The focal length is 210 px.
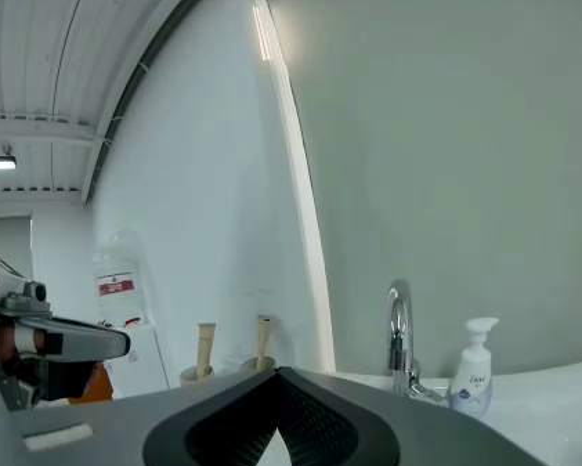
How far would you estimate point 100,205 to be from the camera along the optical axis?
208.9cm

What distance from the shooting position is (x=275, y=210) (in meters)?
0.500

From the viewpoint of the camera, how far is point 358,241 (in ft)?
1.752

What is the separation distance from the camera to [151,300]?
97.1 cm

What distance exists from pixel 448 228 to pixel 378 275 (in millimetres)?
200

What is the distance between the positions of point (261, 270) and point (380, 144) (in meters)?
0.445

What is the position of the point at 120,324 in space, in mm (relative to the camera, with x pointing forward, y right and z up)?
(881, -950, -477)

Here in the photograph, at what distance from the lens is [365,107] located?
539mm

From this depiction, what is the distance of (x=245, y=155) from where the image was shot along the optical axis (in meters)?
0.558

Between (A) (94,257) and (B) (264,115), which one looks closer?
(B) (264,115)

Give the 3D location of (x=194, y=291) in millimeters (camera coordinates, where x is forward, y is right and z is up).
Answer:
(696, -355, -206)

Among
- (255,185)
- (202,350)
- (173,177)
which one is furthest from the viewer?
(173,177)

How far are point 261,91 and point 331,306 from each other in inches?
25.79

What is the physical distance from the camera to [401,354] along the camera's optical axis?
169 mm

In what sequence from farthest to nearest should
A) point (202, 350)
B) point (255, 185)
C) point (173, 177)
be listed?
point (173, 177)
point (255, 185)
point (202, 350)

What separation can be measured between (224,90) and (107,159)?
2.379 m

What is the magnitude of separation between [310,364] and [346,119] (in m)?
0.688

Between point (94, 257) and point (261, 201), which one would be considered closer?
point (261, 201)

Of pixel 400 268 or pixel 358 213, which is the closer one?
pixel 400 268

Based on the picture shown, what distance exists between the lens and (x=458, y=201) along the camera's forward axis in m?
0.407

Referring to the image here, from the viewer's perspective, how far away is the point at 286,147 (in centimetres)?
61.3

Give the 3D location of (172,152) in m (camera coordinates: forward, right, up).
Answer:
(0.839, -0.519, 0.371)

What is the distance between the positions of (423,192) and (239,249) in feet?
1.589
